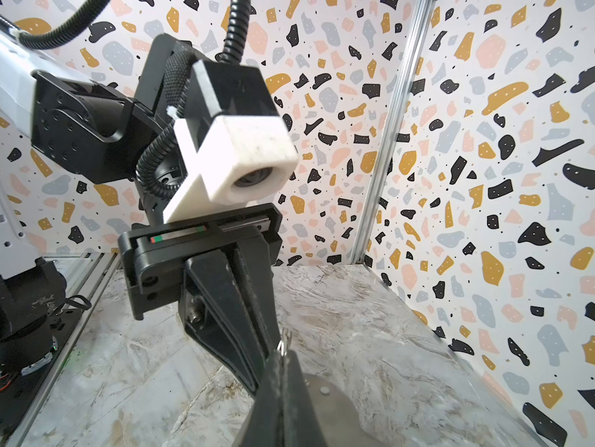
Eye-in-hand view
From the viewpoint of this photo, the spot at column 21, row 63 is 6.9 in away.
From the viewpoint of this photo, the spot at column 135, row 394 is 13.7 in away.
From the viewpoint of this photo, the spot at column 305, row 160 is 28.7 in away.
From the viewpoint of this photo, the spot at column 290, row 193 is 29.6 in away.
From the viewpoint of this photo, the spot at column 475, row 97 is 22.0 in away.
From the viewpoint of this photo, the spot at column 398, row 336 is 22.4 in away.
